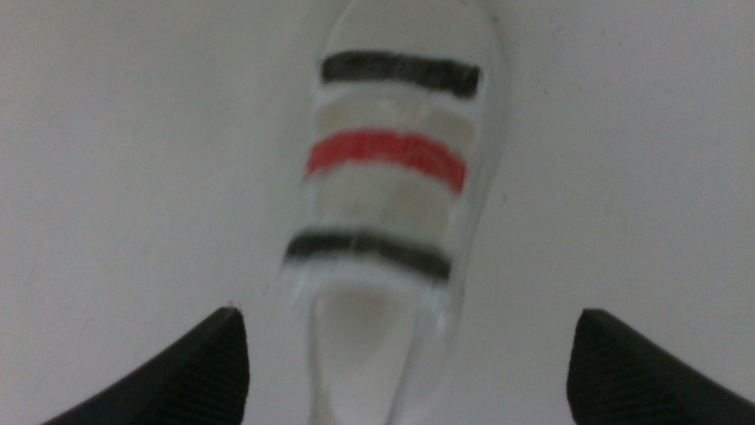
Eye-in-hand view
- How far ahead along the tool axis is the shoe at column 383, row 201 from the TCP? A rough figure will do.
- around 2 cm
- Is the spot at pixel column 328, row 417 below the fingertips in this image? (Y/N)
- Y
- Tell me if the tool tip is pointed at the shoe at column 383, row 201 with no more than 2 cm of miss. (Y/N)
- N
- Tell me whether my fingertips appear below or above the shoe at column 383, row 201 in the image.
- below
